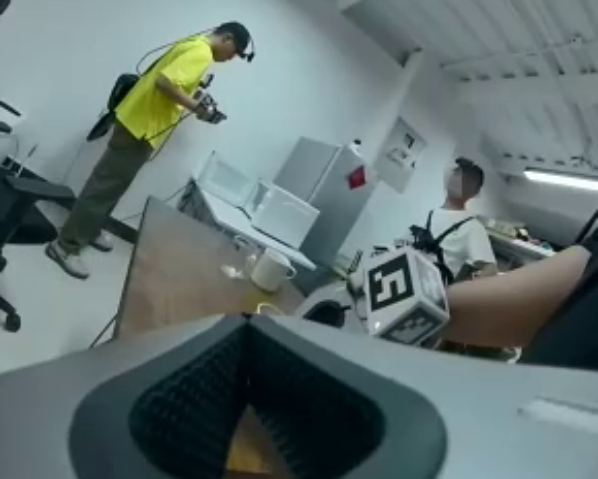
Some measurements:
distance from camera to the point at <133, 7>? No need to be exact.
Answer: About 1.6 m from the camera.
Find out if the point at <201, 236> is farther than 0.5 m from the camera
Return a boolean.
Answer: True
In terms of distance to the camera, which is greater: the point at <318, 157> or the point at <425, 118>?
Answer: The point at <425, 118> is further.
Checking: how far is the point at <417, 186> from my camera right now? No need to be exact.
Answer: That's 3.0 m.
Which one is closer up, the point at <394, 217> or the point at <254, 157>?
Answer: The point at <254, 157>, it seems.
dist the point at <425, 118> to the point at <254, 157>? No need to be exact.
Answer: About 1.7 m.
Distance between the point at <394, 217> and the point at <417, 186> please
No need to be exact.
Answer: Roughly 0.4 m.
